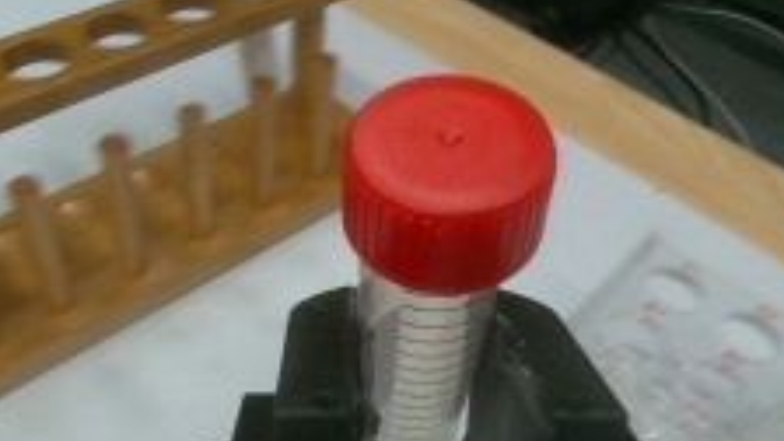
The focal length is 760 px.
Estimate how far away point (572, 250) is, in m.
0.332
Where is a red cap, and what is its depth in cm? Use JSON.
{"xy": [449, 148], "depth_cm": 5.9}
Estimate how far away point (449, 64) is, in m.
0.456
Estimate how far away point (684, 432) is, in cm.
19.3
